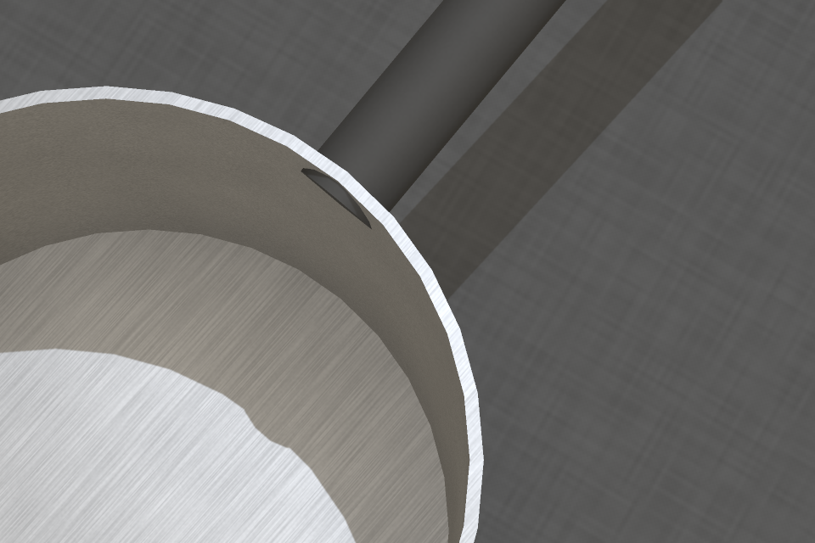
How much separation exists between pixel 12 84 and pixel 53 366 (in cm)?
8.1

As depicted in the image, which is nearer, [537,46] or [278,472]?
[278,472]

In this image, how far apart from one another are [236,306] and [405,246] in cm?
10.2

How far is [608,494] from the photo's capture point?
0.574m

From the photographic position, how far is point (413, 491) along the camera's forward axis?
56.9 centimetres

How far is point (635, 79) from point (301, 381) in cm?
12.4

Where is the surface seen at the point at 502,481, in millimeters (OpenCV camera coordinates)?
(24, 54, 574)

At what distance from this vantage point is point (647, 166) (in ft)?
1.964

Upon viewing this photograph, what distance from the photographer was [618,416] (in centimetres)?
57.9

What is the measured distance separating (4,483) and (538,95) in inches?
6.90

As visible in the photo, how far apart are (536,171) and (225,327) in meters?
0.093

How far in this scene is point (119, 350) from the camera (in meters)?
0.580

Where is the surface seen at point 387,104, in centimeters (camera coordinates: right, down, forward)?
(-0.4, -3.7, 49.9)

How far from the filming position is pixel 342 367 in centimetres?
57.8

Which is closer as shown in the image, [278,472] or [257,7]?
[278,472]

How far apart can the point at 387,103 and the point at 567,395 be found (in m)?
0.117

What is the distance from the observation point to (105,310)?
58.3 centimetres

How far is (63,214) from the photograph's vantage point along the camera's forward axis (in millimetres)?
569

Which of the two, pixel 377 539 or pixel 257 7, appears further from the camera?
pixel 257 7

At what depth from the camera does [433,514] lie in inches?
22.36

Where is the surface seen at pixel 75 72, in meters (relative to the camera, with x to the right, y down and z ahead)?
(-0.090, -0.054, 0.605)
